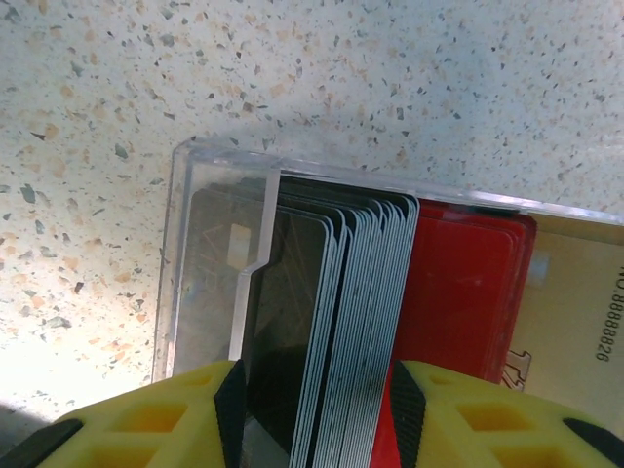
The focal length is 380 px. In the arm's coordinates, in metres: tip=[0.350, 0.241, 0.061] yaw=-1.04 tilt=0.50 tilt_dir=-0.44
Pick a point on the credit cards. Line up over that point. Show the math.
Credit cards: at (370, 293)
Going straight down, the gripper lands at: (319, 379)
Offset right in the image ~ 0.010 m
Offset up in the image ~ 0.023 m
Image right, in the arm's axes = (cos(yaw), sin(yaw)) = (cos(-1.04), sin(-1.04)) = (0.506, -0.862)
Image up, in the arm's axes = (-sin(yaw), cos(yaw)) = (0.862, 0.506)
Move = offset right * image right + offset up * image up = 0.010 * (0.506, -0.862) + 0.023 * (0.862, 0.506) = (0.025, 0.003) m
Goal = tip + move = (0.350, 0.241) + (0.025, 0.003) = (0.375, 0.244) m
Distance to move = sqrt(0.025**2 + 0.003**2) = 0.025 m
Lined up before the move (within 0.02 m)? 0.025 >= 0.02, so no
